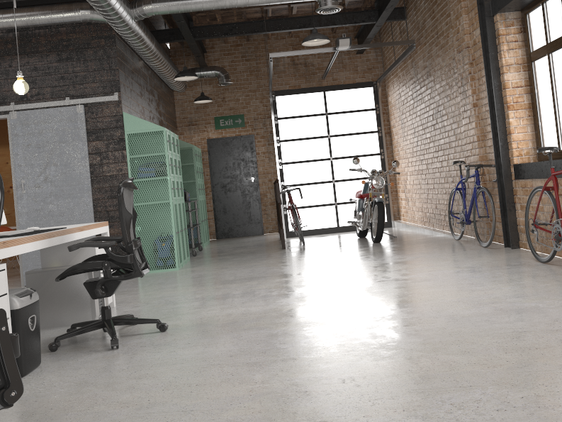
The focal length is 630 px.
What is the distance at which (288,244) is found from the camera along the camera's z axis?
11.1 m

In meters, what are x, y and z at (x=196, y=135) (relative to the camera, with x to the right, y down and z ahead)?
(-1.77, -1.59, 13.06)

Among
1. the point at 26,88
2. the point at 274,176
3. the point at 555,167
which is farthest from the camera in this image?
the point at 274,176

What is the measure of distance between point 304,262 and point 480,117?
2.78 meters

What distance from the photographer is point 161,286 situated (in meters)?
6.77

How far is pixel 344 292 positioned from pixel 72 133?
4.53 meters

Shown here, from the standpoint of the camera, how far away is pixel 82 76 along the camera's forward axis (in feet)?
26.2

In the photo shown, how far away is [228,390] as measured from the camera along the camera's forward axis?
9.74 ft

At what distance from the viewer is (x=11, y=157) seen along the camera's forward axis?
801cm

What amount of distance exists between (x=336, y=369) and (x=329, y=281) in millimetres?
2772

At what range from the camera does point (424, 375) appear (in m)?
2.89

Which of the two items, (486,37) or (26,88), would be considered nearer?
(26,88)

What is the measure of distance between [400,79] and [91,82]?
19.6ft

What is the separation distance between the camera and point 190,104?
13.0 metres

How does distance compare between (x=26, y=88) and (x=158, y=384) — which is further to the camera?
(x=26, y=88)

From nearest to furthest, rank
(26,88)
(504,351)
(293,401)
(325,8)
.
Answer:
(293,401)
(504,351)
(26,88)
(325,8)

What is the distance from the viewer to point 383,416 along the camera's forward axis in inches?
96.6

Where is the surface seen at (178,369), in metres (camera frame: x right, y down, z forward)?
(-0.55, 0.84, 3.42)

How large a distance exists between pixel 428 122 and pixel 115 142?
496 cm

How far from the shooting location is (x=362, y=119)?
13.1 m

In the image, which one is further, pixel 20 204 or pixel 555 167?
pixel 20 204

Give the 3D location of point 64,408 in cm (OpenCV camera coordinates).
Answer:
(-99, 90, 295)

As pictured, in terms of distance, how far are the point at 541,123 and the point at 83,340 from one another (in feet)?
16.4
